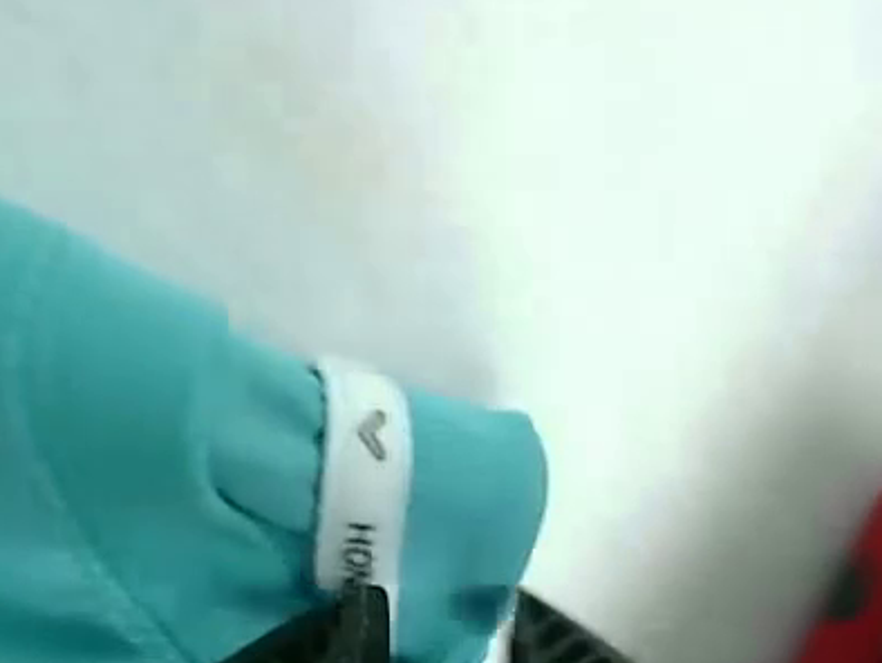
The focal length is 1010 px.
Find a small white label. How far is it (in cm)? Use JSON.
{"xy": [368, 449], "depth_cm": 12.0}
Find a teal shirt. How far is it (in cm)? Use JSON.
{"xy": [14, 482], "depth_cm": 12.0}
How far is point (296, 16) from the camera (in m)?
0.115
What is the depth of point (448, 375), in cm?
12.9
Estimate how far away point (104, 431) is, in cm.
11.9
